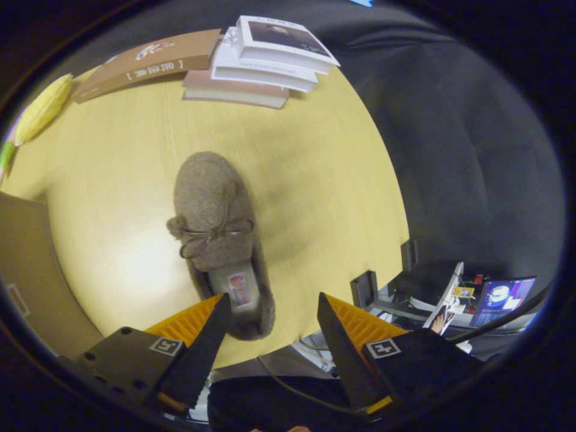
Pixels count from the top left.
<question>i need the depth for the spot at pixel (373, 344)
Tell me briefly.</question>
<answer>It's roughly 6.6 cm from the lens.</answer>
<question>Which is at a greater distance from the camera, the spot at pixel (238, 125) or the spot at pixel (163, 276)? Tell me briefly.</question>
<answer>The spot at pixel (238, 125) is more distant.</answer>
<question>How much distance separates the camera from the spot at pixel (203, 208)? Tell me briefly.</question>
<answer>Looks like 16.6 cm.</answer>
<question>How far off is the spot at pixel (366, 338) from whoever took this picture? Tell me briefly.</question>
<answer>Roughly 7.7 cm from the viewpoint.</answer>
<question>Which is nearest the camera out of the spot at pixel (311, 184) and the spot at pixel (132, 287)? Tell me briefly.</question>
<answer>The spot at pixel (132, 287) is the nearer one.</answer>
